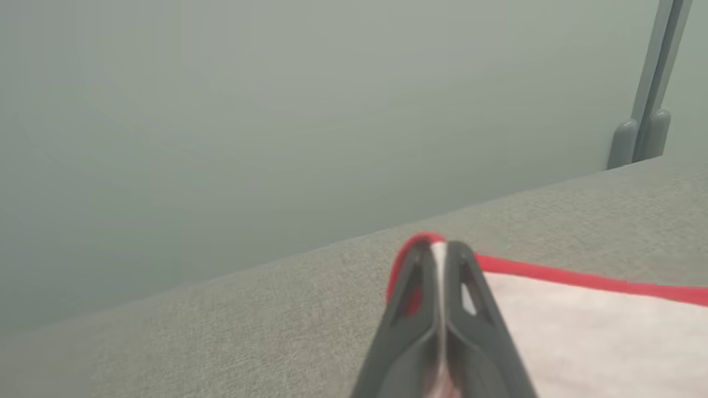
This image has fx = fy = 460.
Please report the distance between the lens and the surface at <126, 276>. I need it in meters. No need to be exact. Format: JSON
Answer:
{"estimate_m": 0.55}
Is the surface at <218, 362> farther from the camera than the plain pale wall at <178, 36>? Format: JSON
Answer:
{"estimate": false}
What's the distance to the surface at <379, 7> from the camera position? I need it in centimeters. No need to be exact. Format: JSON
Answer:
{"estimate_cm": 47}
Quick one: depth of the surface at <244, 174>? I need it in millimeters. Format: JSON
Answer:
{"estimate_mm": 525}
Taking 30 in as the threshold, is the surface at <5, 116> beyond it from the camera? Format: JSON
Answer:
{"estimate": false}
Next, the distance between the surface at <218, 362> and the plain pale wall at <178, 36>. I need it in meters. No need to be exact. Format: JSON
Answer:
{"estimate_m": 0.33}
